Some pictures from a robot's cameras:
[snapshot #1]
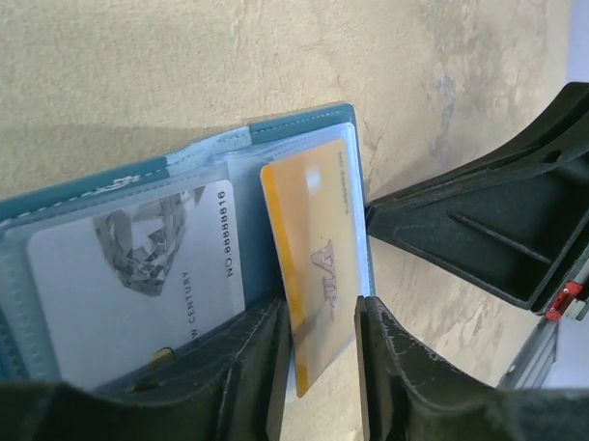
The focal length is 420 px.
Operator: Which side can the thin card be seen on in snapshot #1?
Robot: left
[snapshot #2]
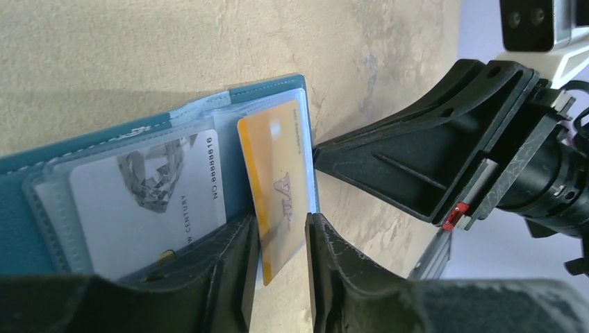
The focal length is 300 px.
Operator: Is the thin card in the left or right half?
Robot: left
